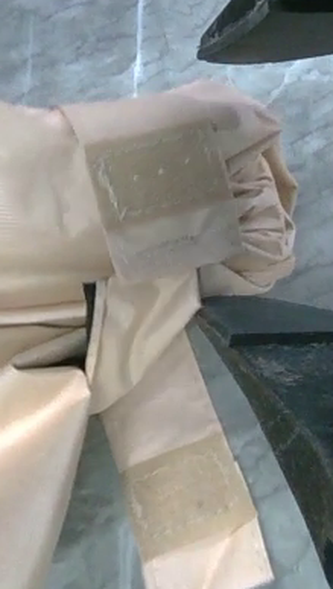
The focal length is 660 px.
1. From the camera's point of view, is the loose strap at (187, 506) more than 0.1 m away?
Yes
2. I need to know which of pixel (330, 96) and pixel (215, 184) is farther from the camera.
Pixel (330, 96)
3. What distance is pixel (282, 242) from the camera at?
0.163 m
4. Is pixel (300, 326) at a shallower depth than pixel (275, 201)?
Yes
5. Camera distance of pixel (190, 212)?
0.146 m
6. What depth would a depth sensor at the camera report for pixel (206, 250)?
0.147 m
